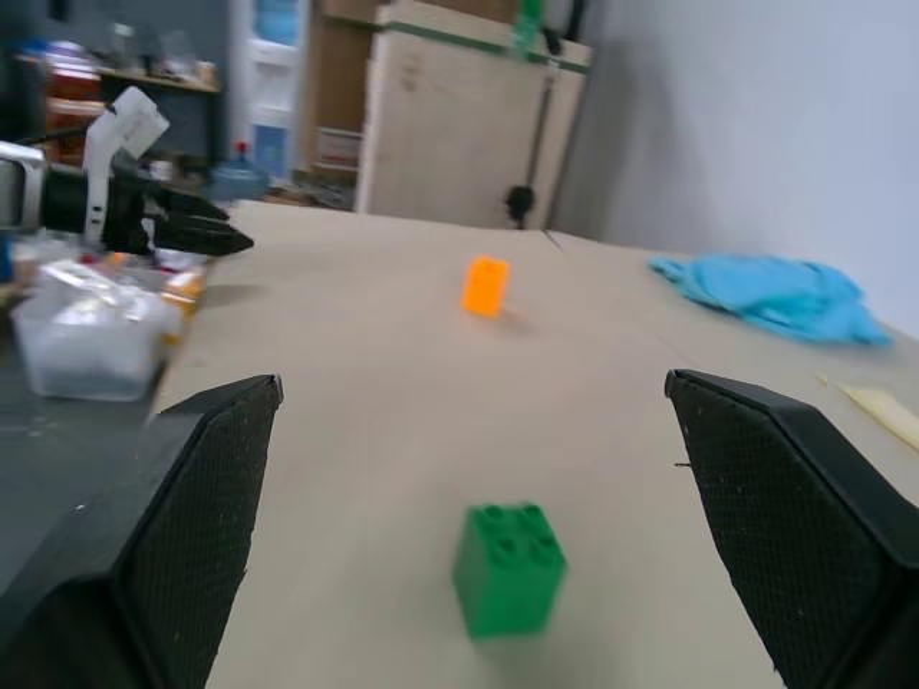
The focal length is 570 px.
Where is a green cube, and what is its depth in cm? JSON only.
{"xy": [509, 570], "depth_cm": 19.8}
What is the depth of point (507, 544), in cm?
20.6
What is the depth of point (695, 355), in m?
0.505
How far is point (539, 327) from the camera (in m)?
0.489
